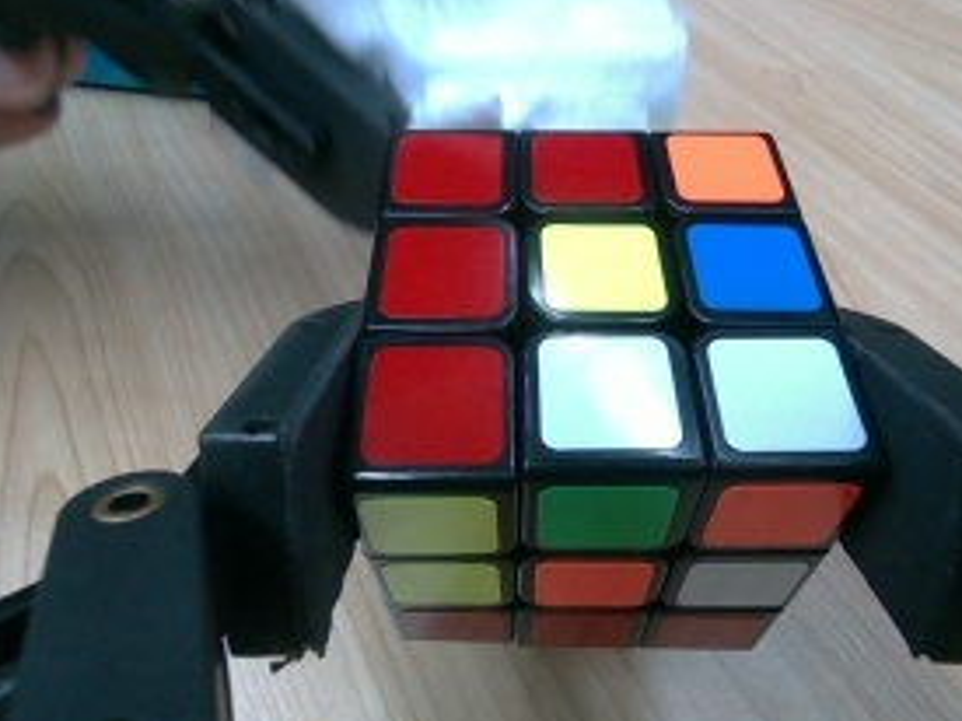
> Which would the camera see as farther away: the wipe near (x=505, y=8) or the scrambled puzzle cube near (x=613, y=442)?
the wipe
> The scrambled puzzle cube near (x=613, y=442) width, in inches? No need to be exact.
2 in
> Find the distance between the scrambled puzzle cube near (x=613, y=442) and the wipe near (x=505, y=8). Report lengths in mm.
80 mm
